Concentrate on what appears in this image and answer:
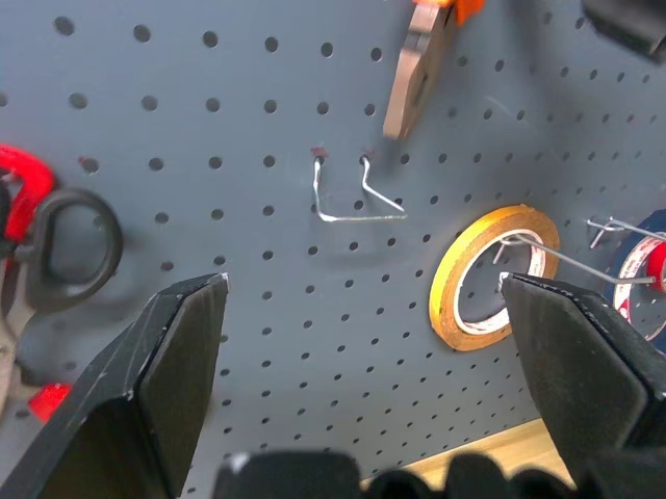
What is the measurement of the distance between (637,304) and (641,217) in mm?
90

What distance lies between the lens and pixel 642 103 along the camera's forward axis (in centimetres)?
26.4

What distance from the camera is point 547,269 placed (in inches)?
11.42

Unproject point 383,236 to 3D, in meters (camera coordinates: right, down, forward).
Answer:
(0.029, -0.008, 0.234)

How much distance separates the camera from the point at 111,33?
14.8cm

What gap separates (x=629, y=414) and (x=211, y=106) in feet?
0.555

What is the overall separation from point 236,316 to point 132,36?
13.7 cm

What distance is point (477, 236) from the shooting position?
0.252 meters

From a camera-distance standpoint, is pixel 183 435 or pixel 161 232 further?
pixel 161 232

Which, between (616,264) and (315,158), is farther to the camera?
(616,264)

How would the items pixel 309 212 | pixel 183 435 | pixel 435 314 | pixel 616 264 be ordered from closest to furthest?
pixel 183 435 < pixel 309 212 < pixel 435 314 < pixel 616 264

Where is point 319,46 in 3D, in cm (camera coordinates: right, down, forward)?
(-0.5, -8.9, 17.7)

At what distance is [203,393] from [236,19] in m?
0.144

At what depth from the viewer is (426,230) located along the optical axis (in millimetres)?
244

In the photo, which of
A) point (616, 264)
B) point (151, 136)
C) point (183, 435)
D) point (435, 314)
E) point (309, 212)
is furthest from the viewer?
point (616, 264)

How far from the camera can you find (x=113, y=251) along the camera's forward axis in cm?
17.5

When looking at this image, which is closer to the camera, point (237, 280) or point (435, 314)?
point (237, 280)

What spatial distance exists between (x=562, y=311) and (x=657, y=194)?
313 mm

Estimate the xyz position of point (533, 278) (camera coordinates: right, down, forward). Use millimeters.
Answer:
(50, 7, 101)

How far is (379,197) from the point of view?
8.71 inches

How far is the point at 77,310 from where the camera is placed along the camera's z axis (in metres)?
0.185

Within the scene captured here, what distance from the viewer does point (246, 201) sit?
0.195 m

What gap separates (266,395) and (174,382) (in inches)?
7.66
